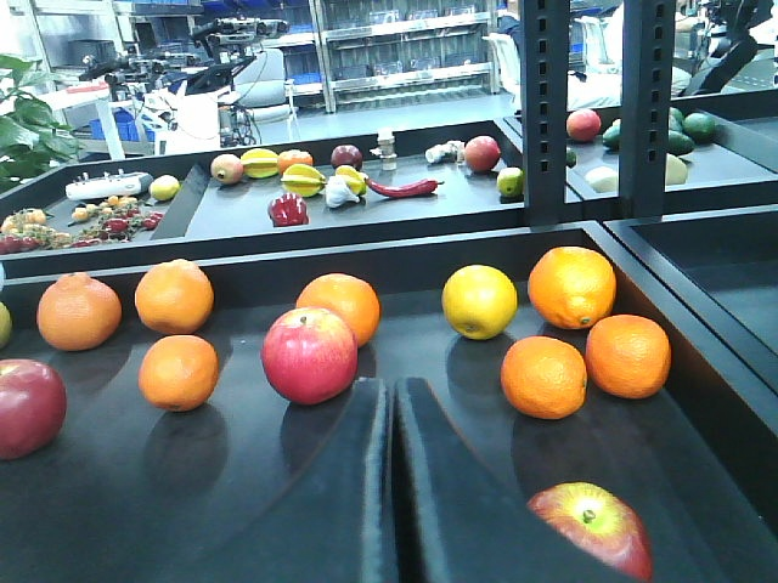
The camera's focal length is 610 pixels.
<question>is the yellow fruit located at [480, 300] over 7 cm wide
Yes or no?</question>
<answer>Yes</answer>
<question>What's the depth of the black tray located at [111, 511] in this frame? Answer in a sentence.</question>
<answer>The black tray located at [111, 511] appears at a camera distance of 50.7 cm.</answer>
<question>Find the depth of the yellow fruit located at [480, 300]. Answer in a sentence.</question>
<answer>The camera is separated from the yellow fruit located at [480, 300] by 65.9 cm.</answer>
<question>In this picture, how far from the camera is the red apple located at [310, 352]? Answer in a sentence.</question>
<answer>The depth at the red apple located at [310, 352] is 57.7 cm.</answer>
